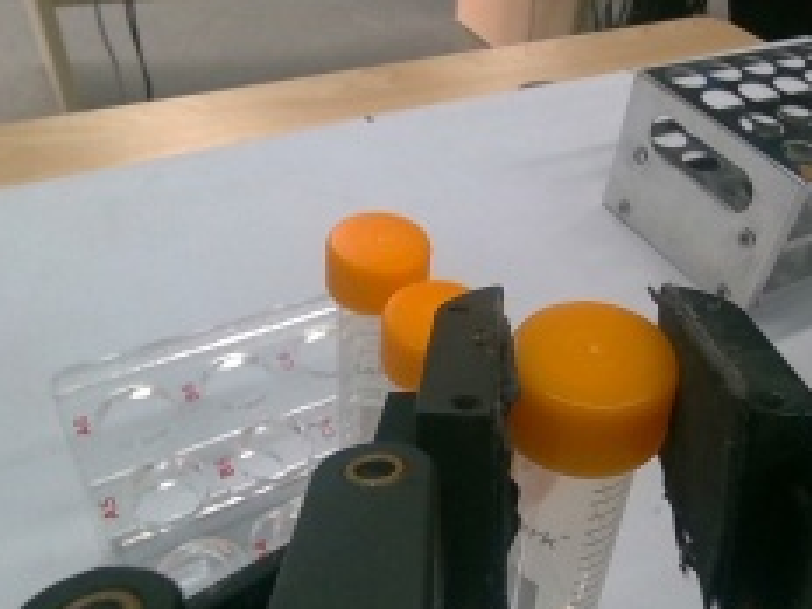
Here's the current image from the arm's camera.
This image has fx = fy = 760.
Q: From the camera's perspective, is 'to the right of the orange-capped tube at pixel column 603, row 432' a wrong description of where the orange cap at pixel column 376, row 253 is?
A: yes
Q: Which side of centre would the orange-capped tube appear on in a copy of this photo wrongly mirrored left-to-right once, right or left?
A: left
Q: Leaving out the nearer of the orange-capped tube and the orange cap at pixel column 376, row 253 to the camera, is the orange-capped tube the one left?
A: no
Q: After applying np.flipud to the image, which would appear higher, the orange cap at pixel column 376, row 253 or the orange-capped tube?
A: the orange-capped tube
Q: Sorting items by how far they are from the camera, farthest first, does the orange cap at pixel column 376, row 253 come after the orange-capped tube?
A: no
